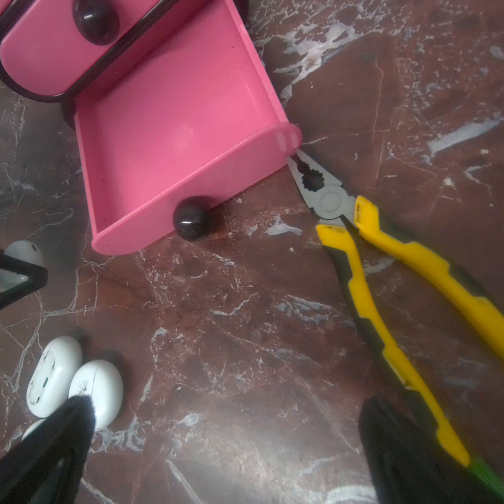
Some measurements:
the small black round knob at (95, 18) left or right of hand: left
approach-axis distance from fingertips to the small black round knob at (95, 18): 17.5 cm
